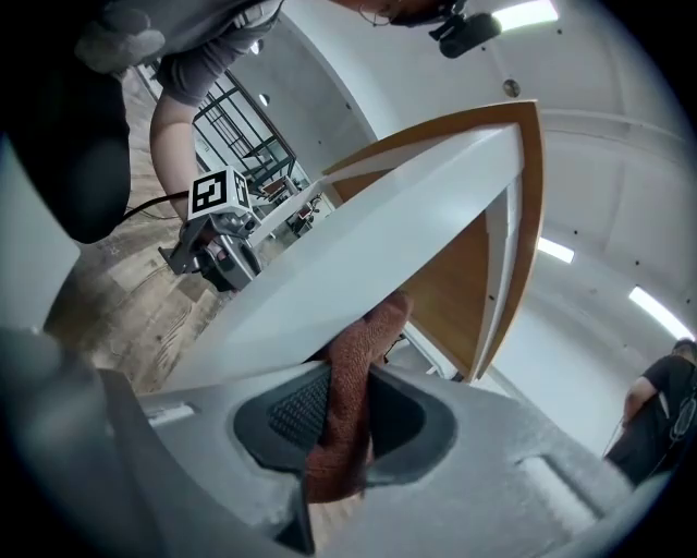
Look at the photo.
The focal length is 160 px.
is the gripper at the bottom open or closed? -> it's partly open, with something soft and reddish-brown between its jaws.
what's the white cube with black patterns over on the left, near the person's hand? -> a marker cube
Does pixel <224, 261> lie farther from the camera than the brown cloth @ <345, 408>? -> Yes.
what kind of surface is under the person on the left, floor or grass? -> floor
How far does pixel <224, 261> sit from pixel <235, 225>? -> 62 mm.
Is it more than 400 mm from the camera to pixel <235, 225>? -> No.
is the camera less than 100 mm away from pixel <394, 155> -> No.
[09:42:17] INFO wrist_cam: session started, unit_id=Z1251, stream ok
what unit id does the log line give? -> the unit id is Z1251.
